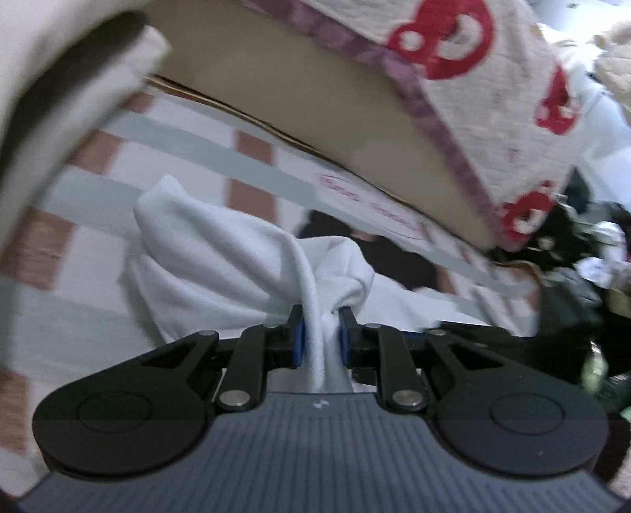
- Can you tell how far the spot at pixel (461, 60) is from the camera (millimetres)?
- 426 millimetres, roughly.
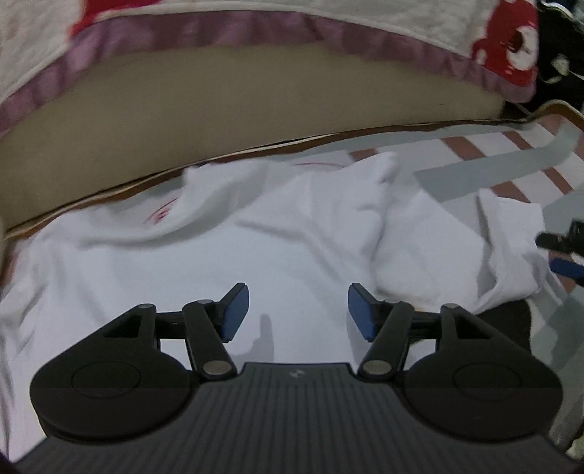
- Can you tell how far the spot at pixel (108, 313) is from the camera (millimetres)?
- 225 millimetres, roughly.
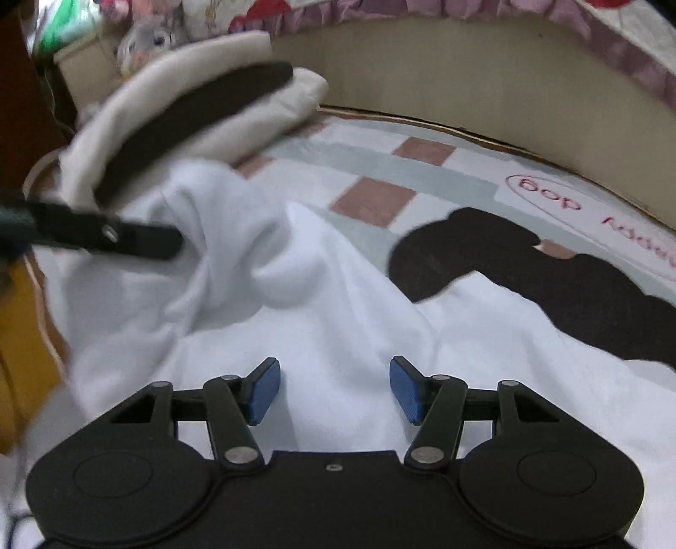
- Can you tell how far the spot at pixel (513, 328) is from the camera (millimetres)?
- 184 millimetres, roughly.
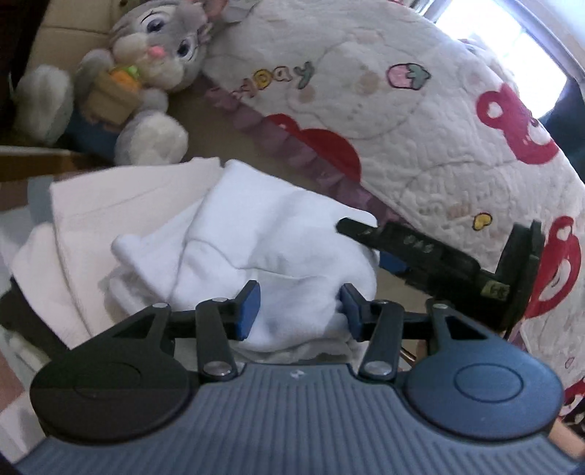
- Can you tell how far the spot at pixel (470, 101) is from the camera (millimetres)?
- 376 millimetres, roughly.
